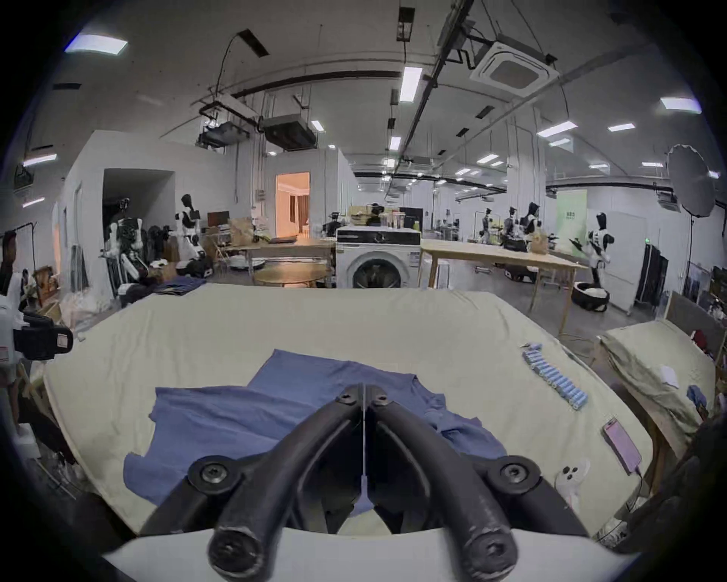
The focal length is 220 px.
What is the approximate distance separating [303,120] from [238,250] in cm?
477.9

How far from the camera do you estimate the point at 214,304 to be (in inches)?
32.51

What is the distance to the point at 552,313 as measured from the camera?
209.8cm

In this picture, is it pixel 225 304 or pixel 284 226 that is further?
pixel 284 226

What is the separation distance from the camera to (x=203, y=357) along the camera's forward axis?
0.47m

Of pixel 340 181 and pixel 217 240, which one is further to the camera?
pixel 340 181

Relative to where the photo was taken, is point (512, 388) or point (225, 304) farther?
point (225, 304)

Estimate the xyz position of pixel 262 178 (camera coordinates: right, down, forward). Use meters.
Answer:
(-3.080, -3.418, 5.512)

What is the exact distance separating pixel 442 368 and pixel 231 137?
664.4cm

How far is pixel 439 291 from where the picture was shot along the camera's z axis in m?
1.05

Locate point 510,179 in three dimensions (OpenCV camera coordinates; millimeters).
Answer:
(4433, -3356, 4937)

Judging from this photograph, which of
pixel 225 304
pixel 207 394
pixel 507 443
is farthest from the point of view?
pixel 225 304

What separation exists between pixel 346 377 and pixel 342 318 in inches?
13.34

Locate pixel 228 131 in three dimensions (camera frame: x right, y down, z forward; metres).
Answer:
(-3.338, -3.939, 3.631)

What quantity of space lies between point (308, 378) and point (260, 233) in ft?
5.82

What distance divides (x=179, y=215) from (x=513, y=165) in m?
8.24

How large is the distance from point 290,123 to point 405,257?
4924 mm

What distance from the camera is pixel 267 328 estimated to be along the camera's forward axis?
25.99 inches

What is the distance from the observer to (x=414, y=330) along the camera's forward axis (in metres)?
0.68

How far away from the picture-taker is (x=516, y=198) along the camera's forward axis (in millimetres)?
4829

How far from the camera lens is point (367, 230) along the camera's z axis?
1.41m

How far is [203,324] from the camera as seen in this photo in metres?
0.64

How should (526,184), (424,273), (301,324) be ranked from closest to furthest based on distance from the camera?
(301,324) → (424,273) → (526,184)
